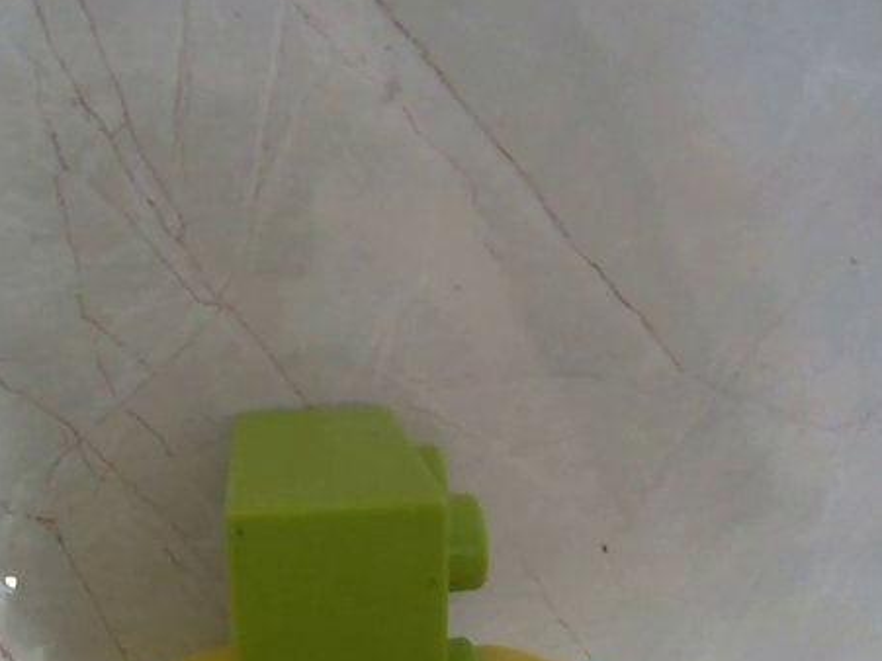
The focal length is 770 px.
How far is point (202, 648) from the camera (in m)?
0.099
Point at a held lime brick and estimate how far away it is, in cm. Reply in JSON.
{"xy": [333, 554], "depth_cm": 6.5}
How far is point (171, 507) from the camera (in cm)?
9.4
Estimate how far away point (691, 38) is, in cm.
9.4
